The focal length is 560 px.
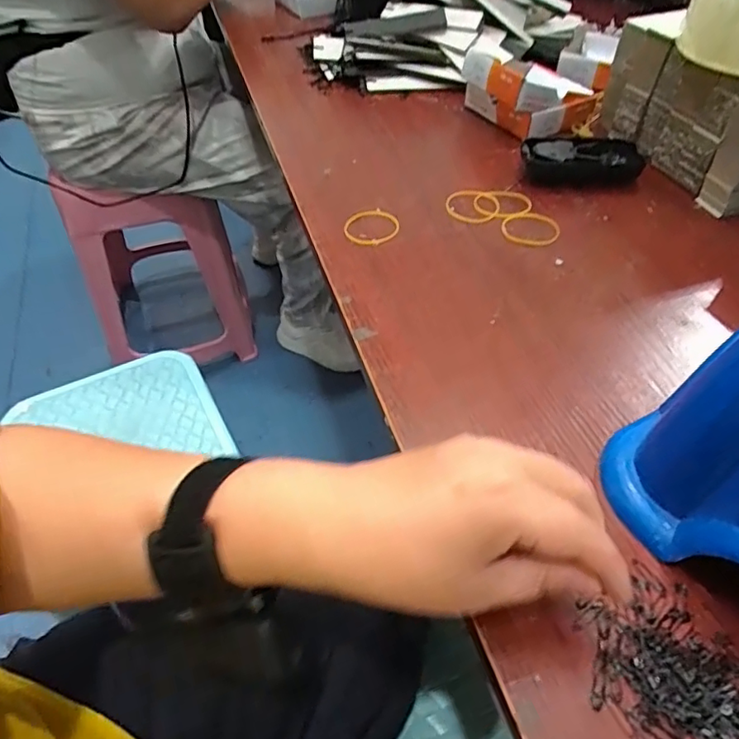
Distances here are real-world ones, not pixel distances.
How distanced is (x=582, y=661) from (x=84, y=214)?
1101mm

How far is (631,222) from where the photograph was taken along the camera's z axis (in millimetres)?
495

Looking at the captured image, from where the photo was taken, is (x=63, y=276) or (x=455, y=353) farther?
(x=63, y=276)

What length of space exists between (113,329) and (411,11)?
3.095 feet

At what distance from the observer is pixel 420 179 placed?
548 millimetres

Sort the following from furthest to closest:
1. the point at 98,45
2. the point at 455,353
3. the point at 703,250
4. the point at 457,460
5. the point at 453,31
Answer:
the point at 98,45 > the point at 453,31 > the point at 703,250 > the point at 455,353 > the point at 457,460

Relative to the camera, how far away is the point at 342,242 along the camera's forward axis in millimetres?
480

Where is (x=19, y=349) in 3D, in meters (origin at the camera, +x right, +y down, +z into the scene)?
(-1.101, -0.064, 1.754)

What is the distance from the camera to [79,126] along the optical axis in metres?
0.904

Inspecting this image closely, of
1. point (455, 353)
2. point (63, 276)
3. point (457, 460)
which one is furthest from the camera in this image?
point (63, 276)

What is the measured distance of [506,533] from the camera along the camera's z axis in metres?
0.210

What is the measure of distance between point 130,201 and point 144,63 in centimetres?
23.4

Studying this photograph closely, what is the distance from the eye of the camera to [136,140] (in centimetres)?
91.5

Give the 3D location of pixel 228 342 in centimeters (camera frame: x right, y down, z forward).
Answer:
(-33.5, -6.4, 132.7)

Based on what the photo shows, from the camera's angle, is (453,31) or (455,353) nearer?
(455,353)

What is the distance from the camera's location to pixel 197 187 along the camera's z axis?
39.29 inches

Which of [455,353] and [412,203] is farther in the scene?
[412,203]

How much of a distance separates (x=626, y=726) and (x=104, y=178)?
3.446ft

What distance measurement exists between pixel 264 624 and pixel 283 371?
1.210 metres

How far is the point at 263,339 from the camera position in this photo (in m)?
1.464

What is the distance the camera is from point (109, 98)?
88.7cm

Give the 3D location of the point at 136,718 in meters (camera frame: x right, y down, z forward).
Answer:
(-0.134, 0.201, 0.320)

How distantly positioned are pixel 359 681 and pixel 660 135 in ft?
1.837
